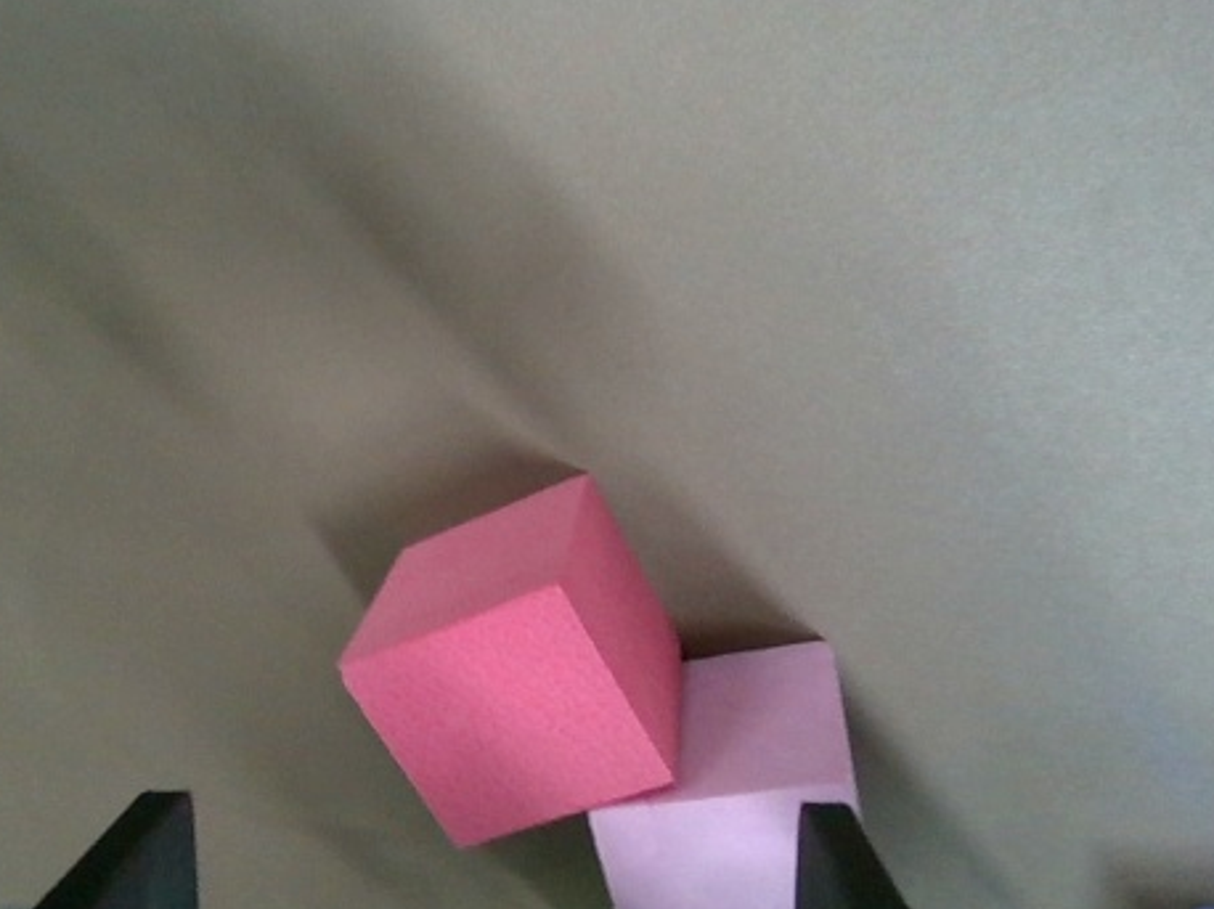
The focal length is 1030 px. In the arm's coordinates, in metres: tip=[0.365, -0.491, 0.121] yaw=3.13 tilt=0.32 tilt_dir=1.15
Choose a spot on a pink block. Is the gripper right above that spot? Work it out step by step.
Pink block: pixel (510, 663)
Where the gripper would land: (556, 622)
Gap right in the image ≈ -0.011 m
Gap up in the image ≈ -0.011 m
Image right, in the arm's axes = (cos(yaw), sin(yaw)) = (cos(3.13), sin(3.13)) = (-1.000, 0.012)
Image up, in the arm's axes = (-sin(yaw), cos(yaw)) = (-0.012, -1.000)
Move = gap right × image right + gap up × image up = -0.011 × (-1.000, 0.012) + (-0.011) × (-0.012, -1.000) = (0.011, 0.011) m
Target = tip + move = (0.365, -0.491) + (0.011, 0.011) = (0.376, -0.480) m
Length of the move = √(0.011² + 0.011²) = 0.016 m
Lined up (within 0.02 m)? 0.016 < 0.02, so yes
